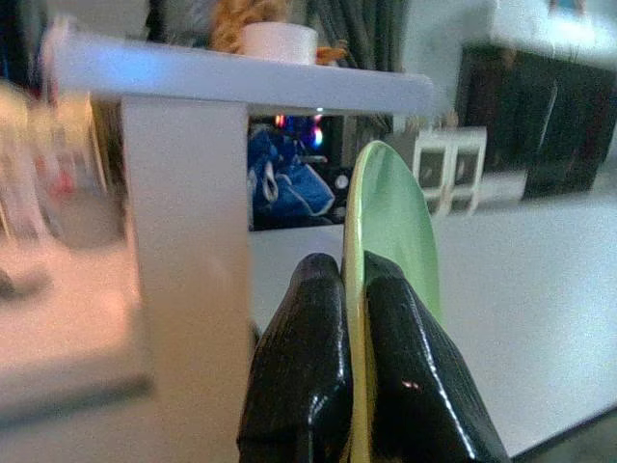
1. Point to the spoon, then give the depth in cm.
I can't tell, because I don't see any spoon.
2. How far would I have to move to get from the spot at [187, 254] to the spot at [292, 346] in a straight line?
~28.2 centimeters
3. Where in the image can you see the plate?
[389, 222]
